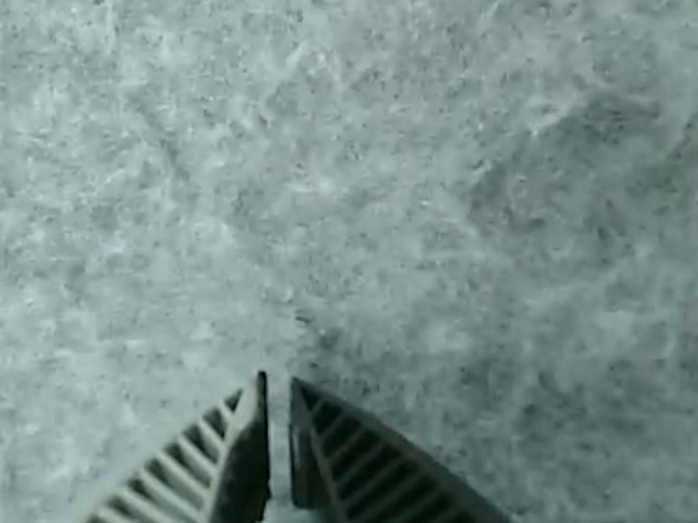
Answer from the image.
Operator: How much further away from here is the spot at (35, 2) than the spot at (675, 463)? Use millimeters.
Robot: around 31 mm
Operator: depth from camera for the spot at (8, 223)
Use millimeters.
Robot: around 156 mm
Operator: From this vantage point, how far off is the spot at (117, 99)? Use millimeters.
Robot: around 160 mm
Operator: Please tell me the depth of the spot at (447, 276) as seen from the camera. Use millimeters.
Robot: around 147 mm
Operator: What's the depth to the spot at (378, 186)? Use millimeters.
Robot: around 152 mm
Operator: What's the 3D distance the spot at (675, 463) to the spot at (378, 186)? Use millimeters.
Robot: around 70 mm
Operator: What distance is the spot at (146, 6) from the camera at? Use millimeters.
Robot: around 165 mm
